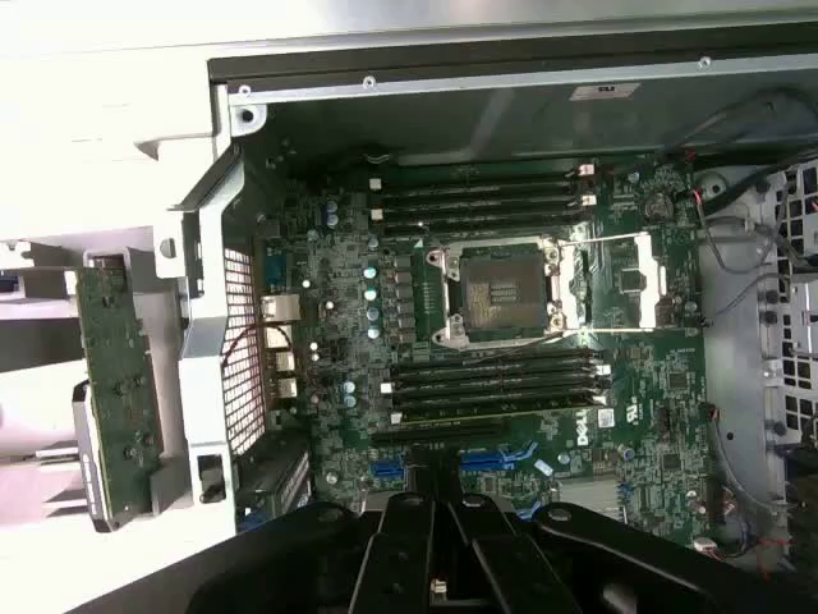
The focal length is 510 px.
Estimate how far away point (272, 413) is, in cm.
32.8
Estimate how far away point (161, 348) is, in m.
0.366
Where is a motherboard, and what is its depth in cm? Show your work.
Pixel: (501, 312)
Opposite edges: (267, 351), (702, 351)
Size in the image = 702 - 267 = 435 px
Physical size ≈ 30.7 cm
Distance from the camera = focal length · physical size / size in the image = 510 · 30.7 / 435 = 36.0 cm
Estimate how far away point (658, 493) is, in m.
0.363
